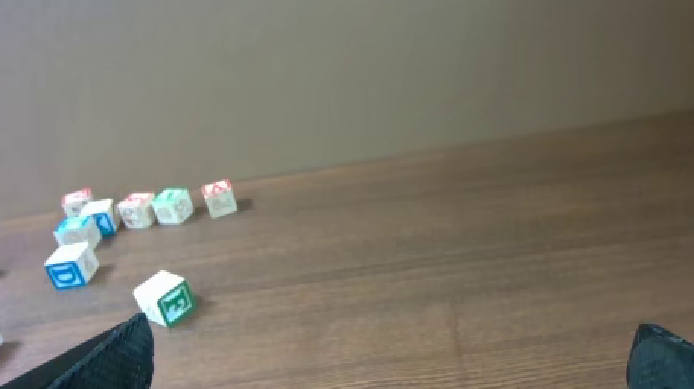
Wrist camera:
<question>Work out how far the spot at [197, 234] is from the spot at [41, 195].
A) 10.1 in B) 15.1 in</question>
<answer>A</answer>
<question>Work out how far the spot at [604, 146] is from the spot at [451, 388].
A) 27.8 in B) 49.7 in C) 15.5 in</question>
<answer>C</answer>
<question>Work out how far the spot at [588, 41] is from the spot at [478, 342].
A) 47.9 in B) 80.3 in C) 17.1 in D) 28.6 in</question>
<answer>C</answer>
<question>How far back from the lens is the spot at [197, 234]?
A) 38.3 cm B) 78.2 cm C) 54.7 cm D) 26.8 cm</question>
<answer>C</answer>
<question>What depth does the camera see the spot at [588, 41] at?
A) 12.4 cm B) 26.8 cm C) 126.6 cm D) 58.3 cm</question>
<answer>D</answer>
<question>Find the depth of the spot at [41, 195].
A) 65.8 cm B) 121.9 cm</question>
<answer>A</answer>
